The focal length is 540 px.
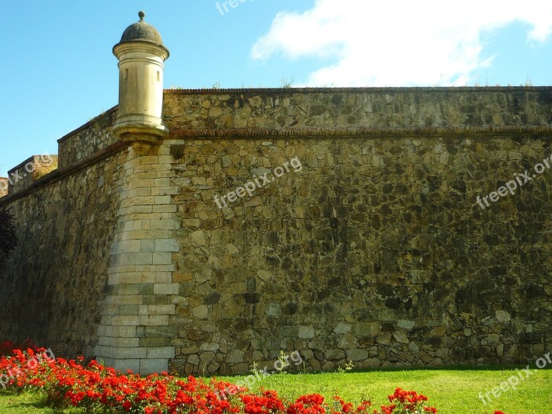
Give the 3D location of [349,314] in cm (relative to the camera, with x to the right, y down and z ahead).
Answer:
(124, 180, 897)

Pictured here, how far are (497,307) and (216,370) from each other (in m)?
4.89

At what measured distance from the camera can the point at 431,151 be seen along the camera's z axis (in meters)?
9.74

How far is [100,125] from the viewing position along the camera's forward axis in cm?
1104

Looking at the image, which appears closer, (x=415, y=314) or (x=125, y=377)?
(x=125, y=377)

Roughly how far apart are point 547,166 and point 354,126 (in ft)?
12.2

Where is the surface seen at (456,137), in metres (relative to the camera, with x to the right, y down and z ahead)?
(3.32, -1.28, 9.81)

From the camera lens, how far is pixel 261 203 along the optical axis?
368 inches

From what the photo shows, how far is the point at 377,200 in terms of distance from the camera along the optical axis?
9478mm

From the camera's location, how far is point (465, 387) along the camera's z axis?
6.98 metres

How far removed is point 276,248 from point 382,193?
2.13m

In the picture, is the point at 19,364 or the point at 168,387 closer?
the point at 168,387

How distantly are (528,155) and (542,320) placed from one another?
2980 mm

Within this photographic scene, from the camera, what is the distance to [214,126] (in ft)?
31.6

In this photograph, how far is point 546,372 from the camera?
7.90 meters

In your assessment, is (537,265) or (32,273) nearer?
(537,265)

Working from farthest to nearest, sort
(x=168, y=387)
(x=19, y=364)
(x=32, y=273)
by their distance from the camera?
1. (x=32, y=273)
2. (x=19, y=364)
3. (x=168, y=387)

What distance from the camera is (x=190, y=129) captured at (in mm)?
9513

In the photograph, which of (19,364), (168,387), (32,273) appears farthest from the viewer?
(32,273)

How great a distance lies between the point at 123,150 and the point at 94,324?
10.5ft

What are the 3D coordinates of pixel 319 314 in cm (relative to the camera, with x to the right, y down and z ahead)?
(73, 180, 894)

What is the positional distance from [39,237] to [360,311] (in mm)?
8404

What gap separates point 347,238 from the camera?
30.4 ft
